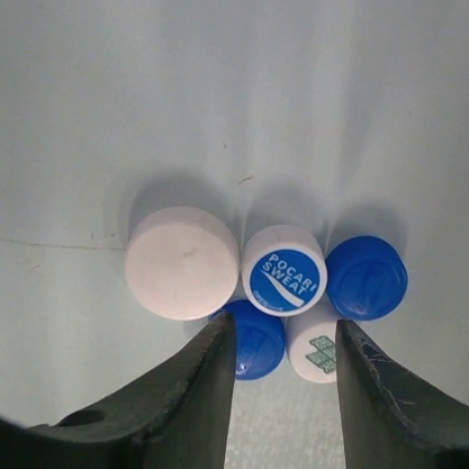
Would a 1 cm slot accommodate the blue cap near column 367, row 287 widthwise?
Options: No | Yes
No
